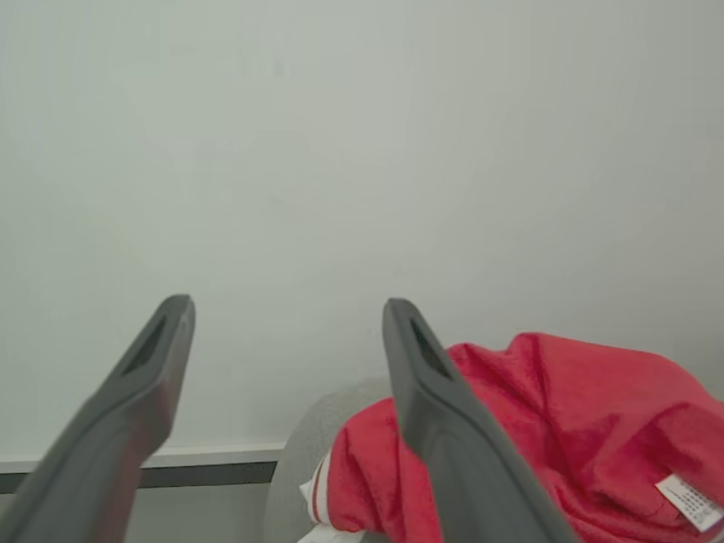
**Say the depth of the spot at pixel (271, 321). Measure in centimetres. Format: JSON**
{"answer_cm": 62.8}

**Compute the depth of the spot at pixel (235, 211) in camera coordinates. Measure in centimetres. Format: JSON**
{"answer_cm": 56.4}

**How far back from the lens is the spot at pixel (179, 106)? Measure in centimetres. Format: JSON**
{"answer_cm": 50.9}

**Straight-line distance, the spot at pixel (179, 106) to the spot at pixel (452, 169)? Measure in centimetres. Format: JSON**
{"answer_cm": 32.7}

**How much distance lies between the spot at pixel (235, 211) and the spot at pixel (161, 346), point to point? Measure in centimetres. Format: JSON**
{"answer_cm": 49.9}

